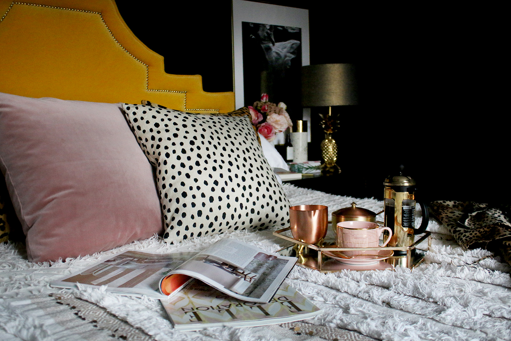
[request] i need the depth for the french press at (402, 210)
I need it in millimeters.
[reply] 1038
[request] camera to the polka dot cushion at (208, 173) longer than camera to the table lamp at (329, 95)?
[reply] No
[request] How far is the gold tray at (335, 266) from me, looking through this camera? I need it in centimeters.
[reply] 98.3
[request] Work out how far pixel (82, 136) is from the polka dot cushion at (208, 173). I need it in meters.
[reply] 0.294
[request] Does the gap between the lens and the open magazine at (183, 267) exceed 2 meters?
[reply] No
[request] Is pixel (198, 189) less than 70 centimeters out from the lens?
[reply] No
